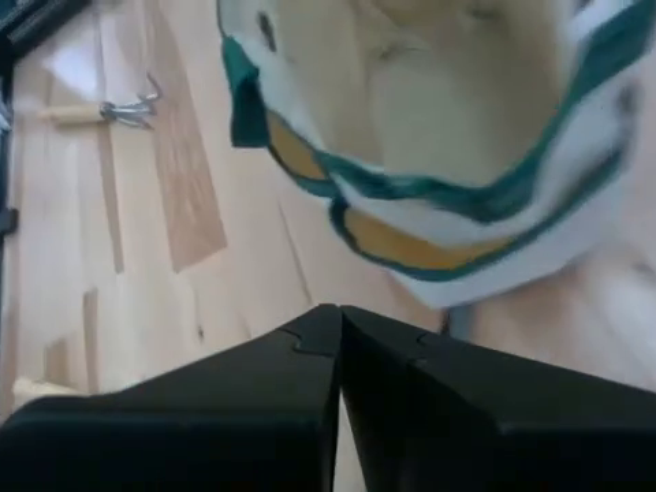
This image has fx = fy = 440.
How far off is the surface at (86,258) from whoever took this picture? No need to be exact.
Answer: 35 cm from the camera.
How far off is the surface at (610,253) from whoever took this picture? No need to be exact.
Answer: 20 cm from the camera.
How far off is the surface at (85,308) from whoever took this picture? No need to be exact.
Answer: 33 cm from the camera.
